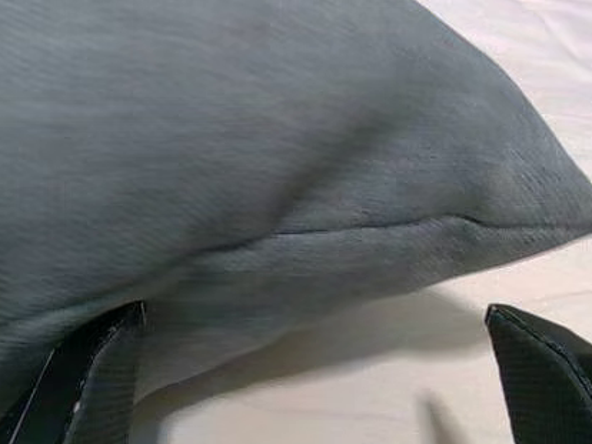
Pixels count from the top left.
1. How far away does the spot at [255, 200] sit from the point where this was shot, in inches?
3.5
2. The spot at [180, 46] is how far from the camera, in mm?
83
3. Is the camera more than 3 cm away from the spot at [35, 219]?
Yes.
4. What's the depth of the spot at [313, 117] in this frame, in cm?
9.1
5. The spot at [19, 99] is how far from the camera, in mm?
74
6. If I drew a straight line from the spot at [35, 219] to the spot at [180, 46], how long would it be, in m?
0.032
